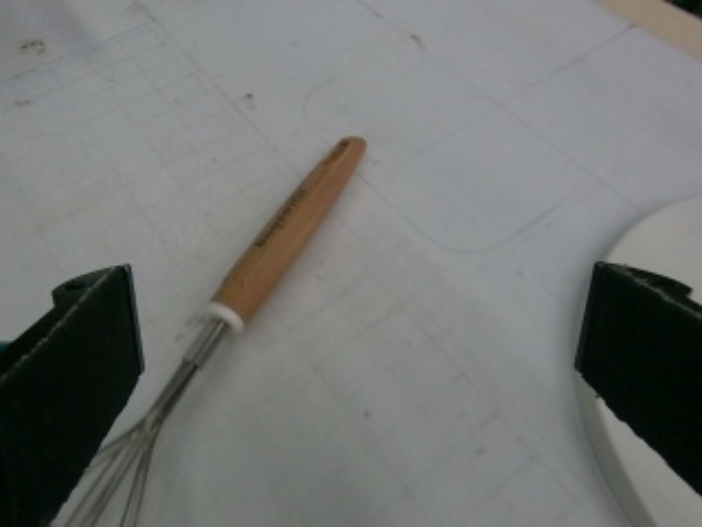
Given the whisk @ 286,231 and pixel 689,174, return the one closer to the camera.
The whisk @ 286,231.

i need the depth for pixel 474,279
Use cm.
22.2 centimetres.

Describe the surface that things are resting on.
It is a flat, whitish surface with faint grid lines, curved outlines and a few small dark marks.

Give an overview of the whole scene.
A whisk with a wooden handle and metal wires lies diagonally on a pale, marked surface, with its wires running off the bottom edge. Part of a round white object shows at the right. Dark gripper fingers reach in from the left and right sides.

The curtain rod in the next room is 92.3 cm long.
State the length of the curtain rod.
92.3 cm

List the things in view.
A whisk with a wooden handle, part of a round white object, and two dark gripper fingers are in view.

